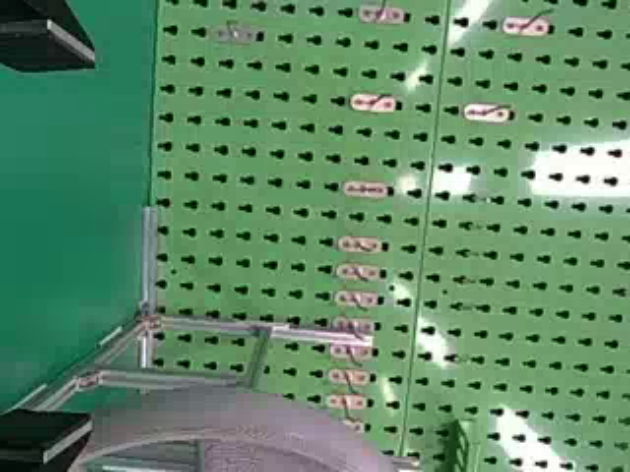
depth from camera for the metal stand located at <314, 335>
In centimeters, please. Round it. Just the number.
77

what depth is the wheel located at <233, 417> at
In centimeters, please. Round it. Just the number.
21

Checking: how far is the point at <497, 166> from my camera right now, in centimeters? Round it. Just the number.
76

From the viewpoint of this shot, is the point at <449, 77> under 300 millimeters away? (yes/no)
No

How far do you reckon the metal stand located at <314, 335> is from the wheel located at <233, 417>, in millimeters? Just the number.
563

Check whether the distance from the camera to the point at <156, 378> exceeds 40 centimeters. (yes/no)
Yes

